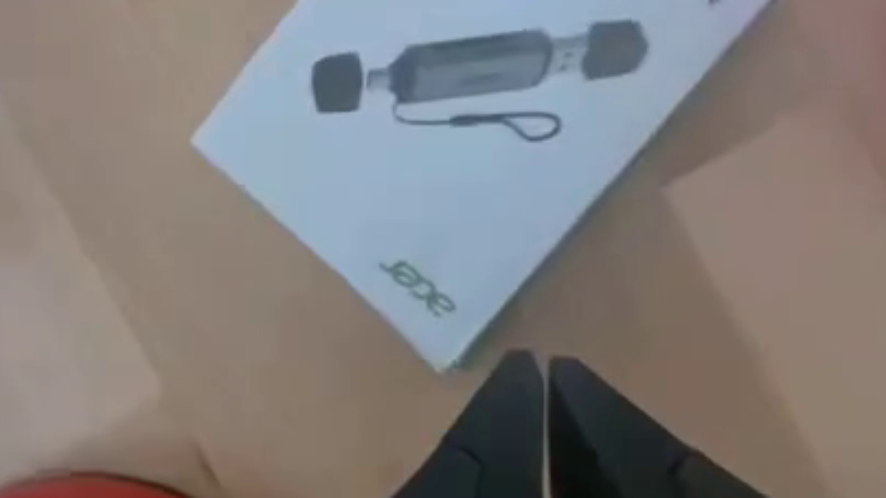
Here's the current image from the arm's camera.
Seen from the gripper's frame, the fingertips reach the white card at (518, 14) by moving 0.00 m left, 0.05 m up and 0.08 m forward.
